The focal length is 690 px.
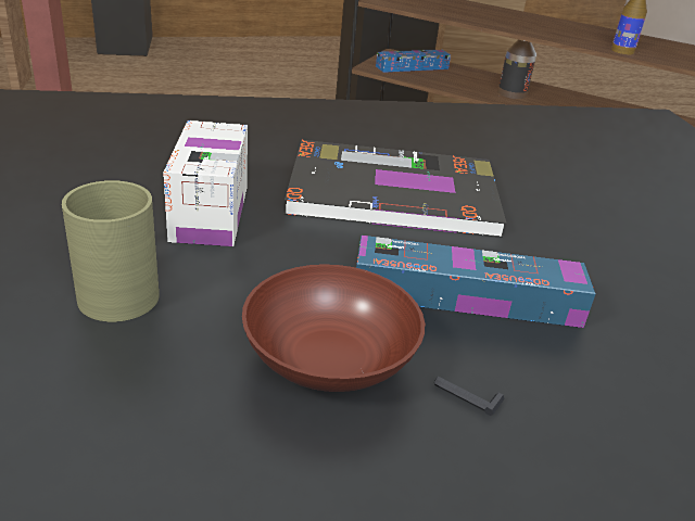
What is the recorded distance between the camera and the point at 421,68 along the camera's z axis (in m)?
1.744

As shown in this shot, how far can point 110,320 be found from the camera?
54.9 centimetres

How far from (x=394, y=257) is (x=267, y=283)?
0.118 metres

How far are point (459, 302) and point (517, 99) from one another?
1.155 m

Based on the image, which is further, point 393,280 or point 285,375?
point 393,280

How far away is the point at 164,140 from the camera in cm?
84.3

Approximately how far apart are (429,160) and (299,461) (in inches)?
18.44

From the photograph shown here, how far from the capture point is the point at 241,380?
0.507 m

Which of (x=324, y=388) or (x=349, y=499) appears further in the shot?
(x=324, y=388)

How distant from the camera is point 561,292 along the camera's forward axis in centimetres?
58.0

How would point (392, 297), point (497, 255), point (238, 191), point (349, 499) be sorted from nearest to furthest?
point (349, 499) → point (392, 297) → point (497, 255) → point (238, 191)

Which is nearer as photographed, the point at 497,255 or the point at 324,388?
the point at 324,388

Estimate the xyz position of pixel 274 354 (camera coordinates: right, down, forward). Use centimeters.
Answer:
(-5.5, 7.1, 52.0)

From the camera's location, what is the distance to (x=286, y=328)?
55.0 cm

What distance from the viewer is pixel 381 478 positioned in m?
0.444

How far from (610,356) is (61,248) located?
49.3cm

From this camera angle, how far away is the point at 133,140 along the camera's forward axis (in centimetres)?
83.5

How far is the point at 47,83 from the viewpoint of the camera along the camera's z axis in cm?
174.3

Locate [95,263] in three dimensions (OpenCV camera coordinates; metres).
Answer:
(-0.191, 0.002, 0.519)

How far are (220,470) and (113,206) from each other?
0.800ft

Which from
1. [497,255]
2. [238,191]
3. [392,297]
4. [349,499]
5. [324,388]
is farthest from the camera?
[238,191]

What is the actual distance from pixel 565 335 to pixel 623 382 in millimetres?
63

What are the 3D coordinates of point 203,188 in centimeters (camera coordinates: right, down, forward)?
(-13.0, -6.5, 62.2)
